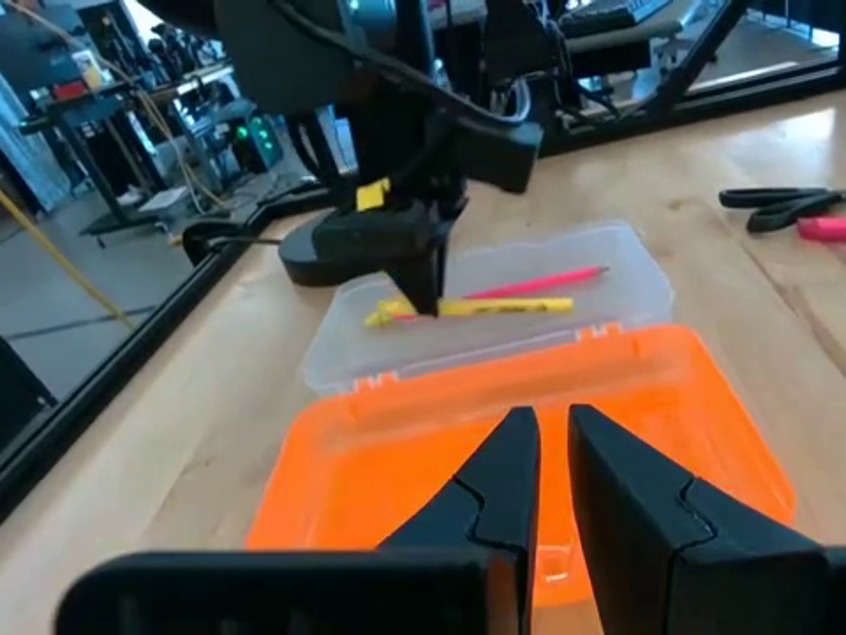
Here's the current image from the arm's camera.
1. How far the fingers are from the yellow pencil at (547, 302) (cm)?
Around 29.1 centimeters.
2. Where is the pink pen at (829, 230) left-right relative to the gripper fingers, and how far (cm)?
Right 21.8 centimeters.
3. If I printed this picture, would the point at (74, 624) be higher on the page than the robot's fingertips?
No.
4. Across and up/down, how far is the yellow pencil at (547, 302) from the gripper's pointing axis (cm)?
Right 2.5 centimeters, then down 6.6 centimeters.
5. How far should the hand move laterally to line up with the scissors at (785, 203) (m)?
Right 0.209 meters.
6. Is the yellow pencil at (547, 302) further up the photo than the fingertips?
Yes.
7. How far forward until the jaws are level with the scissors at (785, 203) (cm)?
Around 33.9 centimeters.
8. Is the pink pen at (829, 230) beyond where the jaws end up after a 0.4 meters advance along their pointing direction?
No.
